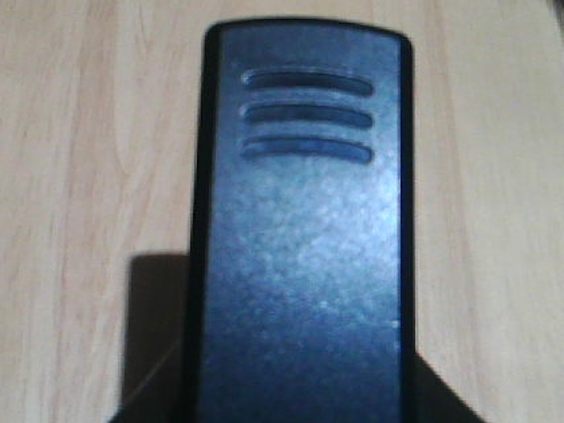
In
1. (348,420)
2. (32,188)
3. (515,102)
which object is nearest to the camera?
(348,420)

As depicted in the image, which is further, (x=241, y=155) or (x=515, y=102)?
(x=515, y=102)

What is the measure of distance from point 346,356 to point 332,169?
2.5cm

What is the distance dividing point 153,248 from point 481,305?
0.089m

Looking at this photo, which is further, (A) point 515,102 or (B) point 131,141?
(A) point 515,102

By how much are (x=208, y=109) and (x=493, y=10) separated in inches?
7.14

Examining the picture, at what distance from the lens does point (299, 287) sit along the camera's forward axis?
8.5 centimetres

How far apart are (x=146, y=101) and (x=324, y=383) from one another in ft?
0.431

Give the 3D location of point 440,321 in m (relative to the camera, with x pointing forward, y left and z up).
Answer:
(0.176, -0.042, -0.030)

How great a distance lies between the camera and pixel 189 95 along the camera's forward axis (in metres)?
0.197

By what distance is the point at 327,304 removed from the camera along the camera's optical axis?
0.085m

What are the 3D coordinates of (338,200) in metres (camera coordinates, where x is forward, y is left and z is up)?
(0.089, -0.008, 0.001)

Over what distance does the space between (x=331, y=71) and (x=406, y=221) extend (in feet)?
0.079

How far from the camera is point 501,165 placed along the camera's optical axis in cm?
20.6

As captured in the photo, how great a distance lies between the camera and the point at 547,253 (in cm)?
19.3

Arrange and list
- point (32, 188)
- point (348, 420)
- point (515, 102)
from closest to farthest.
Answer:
1. point (348, 420)
2. point (32, 188)
3. point (515, 102)

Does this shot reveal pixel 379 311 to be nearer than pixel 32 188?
Yes

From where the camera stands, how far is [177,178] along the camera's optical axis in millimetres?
182

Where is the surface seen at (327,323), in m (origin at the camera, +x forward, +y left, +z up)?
(0.084, -0.006, -0.014)

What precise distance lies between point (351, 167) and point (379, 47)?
0.020 metres

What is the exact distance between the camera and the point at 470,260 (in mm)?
187

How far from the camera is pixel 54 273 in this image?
0.163m

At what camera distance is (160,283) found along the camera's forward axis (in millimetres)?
166
